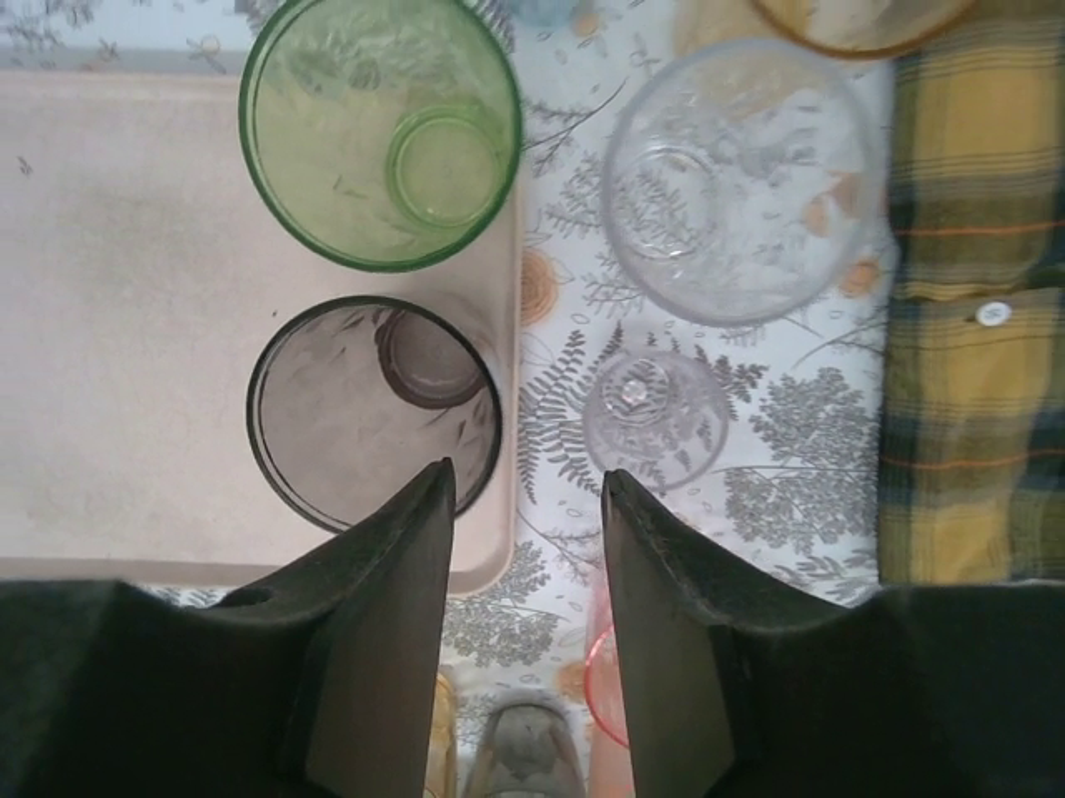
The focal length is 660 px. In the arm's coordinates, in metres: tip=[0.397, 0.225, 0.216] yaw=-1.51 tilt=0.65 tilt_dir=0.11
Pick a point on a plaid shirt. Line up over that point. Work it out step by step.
Plaid shirt: pixel (974, 369)
Spot straight below the gripper: (549, 350)
Gap right in the image ~ 0.205 m
Gap up in the image ~ -0.003 m
Image right, in the arm's axes = (cos(yaw), sin(yaw)) = (cos(-1.51), sin(-1.51)) = (0.061, -0.998)
Image up, in the arm's axes = (-sin(yaw), cos(yaw)) = (0.998, 0.061)
Move = gap right * image right + gap up * image up = 0.205 * (0.061, -0.998) + (-0.003) * (0.998, 0.061) = (0.010, -0.205) m
Target = tip + move = (0.397, 0.225) + (0.010, -0.205) = (0.407, 0.020) m
Length of the move = sqrt(0.010**2 + (-0.205)**2) = 0.205 m
Lined up already (within 0.02 m)? 0.205 >= 0.02, so no
